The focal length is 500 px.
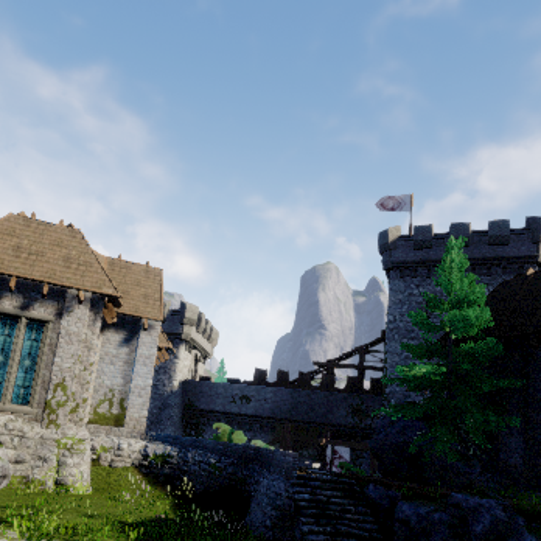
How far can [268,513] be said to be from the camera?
14196 millimetres

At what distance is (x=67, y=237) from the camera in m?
21.4

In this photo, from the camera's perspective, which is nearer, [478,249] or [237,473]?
[237,473]

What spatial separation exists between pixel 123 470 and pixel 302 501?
28.2 feet

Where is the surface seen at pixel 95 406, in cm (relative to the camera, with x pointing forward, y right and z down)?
(2157, -807, 633)

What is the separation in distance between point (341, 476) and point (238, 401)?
26377 millimetres

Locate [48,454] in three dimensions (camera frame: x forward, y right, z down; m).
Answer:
(17.26, -8.36, 6.99)

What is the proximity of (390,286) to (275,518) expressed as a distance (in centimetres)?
2867

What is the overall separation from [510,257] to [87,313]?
3065cm

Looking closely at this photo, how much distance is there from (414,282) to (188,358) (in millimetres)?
21076

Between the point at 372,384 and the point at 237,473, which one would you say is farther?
the point at 372,384

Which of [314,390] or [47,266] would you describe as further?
[314,390]

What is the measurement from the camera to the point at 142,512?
14.5 m

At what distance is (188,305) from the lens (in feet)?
146

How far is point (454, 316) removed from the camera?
18351 millimetres

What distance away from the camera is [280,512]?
1424 centimetres

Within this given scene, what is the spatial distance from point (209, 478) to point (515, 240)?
98.1 feet

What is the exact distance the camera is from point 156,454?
19.4 metres

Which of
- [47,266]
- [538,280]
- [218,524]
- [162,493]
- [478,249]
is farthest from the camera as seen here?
[478,249]

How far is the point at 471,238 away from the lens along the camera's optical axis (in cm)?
3944

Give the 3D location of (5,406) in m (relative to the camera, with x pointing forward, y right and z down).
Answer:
(17.33, -10.03, 5.17)

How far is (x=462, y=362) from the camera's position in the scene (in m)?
19.5

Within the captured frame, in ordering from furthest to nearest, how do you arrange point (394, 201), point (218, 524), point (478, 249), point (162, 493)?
point (394, 201)
point (478, 249)
point (162, 493)
point (218, 524)
